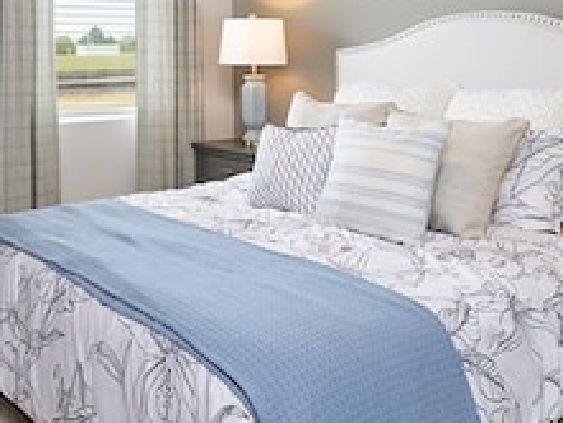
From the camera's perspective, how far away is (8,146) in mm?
3522

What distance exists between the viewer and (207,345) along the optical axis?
1.62 m

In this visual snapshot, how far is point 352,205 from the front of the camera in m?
2.56

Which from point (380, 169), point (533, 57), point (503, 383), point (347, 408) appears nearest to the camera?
point (347, 408)

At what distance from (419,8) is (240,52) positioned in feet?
3.04

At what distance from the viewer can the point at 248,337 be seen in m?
1.62

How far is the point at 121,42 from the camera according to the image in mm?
4136

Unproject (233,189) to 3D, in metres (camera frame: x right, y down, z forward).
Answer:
(-0.21, -0.09, 3.21)

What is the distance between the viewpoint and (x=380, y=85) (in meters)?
3.72

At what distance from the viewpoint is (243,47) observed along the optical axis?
13.4 ft

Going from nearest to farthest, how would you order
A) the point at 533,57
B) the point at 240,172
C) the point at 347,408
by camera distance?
the point at 347,408 < the point at 533,57 < the point at 240,172

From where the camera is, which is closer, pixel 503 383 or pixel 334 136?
pixel 503 383

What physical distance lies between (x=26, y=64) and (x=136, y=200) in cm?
110

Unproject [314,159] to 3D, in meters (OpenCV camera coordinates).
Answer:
(0.11, -0.20, 2.85)

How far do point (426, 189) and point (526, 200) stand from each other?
38 centimetres

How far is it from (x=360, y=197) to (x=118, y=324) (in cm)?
100

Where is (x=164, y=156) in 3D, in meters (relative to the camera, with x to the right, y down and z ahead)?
(-0.68, -0.31, 4.30)

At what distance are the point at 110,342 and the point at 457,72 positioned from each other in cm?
223

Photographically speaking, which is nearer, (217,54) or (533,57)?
(533,57)

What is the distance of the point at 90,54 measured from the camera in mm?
3998

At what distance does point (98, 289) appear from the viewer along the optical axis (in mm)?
1996

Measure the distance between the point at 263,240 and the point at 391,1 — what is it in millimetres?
1954

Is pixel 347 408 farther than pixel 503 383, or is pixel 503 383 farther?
pixel 503 383
